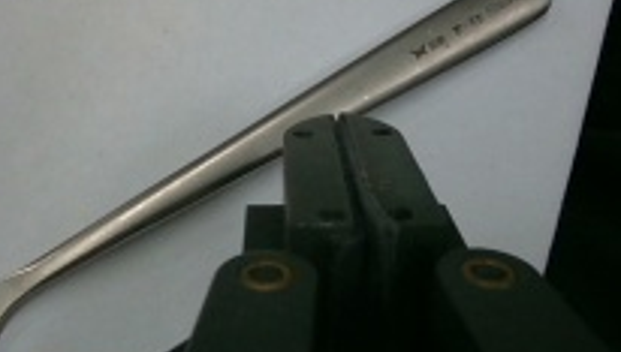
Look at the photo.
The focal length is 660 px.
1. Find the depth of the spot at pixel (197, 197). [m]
It's about 0.126 m away.
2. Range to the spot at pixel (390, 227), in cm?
It's 7.4 cm away.
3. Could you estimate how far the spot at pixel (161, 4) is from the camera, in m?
Looks like 0.133 m.
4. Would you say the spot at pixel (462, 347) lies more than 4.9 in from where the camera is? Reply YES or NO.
NO
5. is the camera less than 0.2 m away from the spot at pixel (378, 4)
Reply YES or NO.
YES
